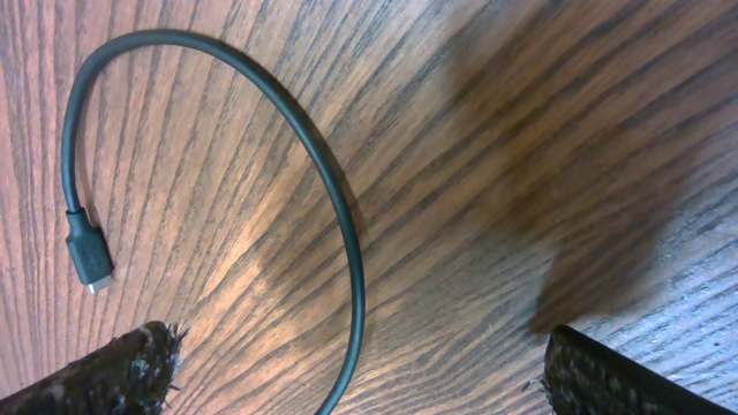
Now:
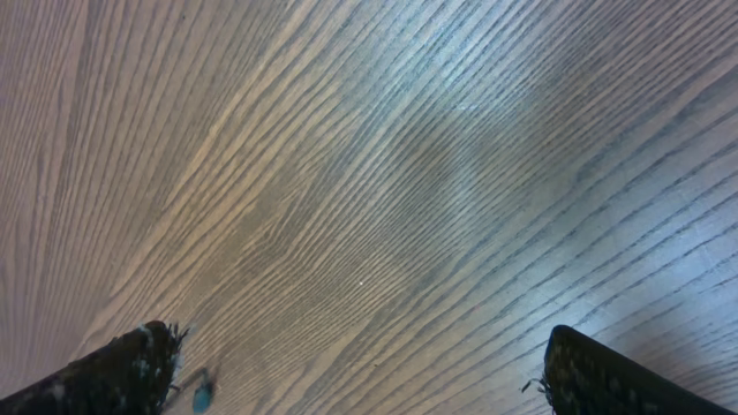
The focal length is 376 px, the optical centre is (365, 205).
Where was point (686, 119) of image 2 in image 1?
out of view
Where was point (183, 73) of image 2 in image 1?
[218, 21]
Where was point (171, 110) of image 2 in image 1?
[197, 112]
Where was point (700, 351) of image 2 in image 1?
out of view
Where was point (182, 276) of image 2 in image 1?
[246, 398]
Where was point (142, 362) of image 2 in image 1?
on the gripper
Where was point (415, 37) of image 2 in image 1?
out of view
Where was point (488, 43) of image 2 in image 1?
out of view
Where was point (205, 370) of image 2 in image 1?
out of view
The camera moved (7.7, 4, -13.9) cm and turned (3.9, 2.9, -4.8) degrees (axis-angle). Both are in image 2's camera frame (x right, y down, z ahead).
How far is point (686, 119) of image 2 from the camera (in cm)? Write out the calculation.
Same point in image 1: out of view, so can't triangulate
Depth by eye ≈ 15.9 cm
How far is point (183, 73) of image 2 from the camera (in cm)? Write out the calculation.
Same point in image 1: (218, 21)
Lens distortion: small
With the camera's turn undone = (218, 21) rotated by (-3.9, -2.9, 4.8) degrees = (216, 36)
Shift in y = 36 − 73 = -37 px
Pixels from centre = 36 − 205 = -169 px
Depth = (focal length × move down − pixels from centre × move ahead) ÷ shift = (376 × 4 − (-169) × (-13.9)) ÷ (-37) = (1504 − 2349.1) ÷ (-37) = -845.1 ÷ (-37) = 22.8 cm
